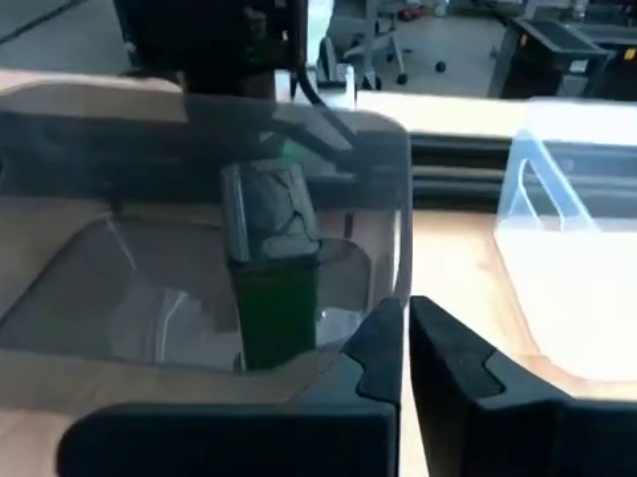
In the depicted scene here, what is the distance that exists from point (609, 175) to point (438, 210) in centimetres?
13.9

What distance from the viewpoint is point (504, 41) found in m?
1.95

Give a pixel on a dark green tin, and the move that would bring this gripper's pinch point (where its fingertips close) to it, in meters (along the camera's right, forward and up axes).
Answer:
(272, 259), offset (-0.035, 0.028, 0.013)

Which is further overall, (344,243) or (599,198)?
(599,198)

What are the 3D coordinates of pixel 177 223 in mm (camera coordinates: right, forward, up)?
(-85, 272, 9)

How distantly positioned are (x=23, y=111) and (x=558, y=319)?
29.0 centimetres

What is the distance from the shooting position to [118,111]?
235mm

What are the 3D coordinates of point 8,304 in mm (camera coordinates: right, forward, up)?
(-151, 225, -32)

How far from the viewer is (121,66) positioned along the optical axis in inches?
98.27

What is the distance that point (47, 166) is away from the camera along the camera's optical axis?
0.781ft

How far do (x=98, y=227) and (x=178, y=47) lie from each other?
0.387 feet

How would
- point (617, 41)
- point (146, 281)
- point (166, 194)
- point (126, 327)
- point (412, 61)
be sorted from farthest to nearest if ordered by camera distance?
point (412, 61)
point (617, 41)
point (166, 194)
point (146, 281)
point (126, 327)

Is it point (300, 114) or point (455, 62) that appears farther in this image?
point (455, 62)

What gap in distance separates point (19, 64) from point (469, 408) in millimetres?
3075

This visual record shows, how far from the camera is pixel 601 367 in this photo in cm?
19.7

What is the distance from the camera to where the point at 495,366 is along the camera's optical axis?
6.6 centimetres

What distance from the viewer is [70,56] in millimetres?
2582

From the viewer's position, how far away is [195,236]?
26.4 cm
